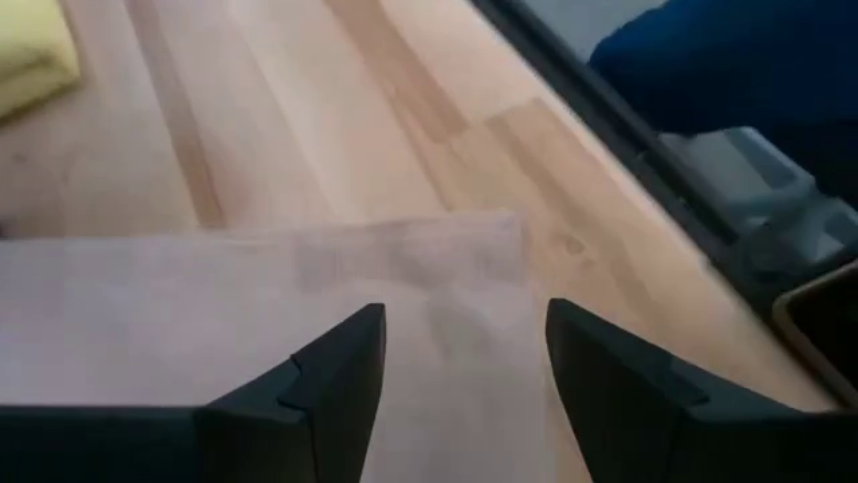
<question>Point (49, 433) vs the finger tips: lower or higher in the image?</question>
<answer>lower</answer>
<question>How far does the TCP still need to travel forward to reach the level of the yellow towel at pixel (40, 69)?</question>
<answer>0.095 m</answer>
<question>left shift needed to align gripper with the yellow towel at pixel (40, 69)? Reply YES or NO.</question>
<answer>YES</answer>
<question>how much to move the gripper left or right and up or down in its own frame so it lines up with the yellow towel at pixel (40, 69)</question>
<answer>0.172 m to the left; 0.064 m up</answer>
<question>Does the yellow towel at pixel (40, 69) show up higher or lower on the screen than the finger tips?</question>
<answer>higher</answer>
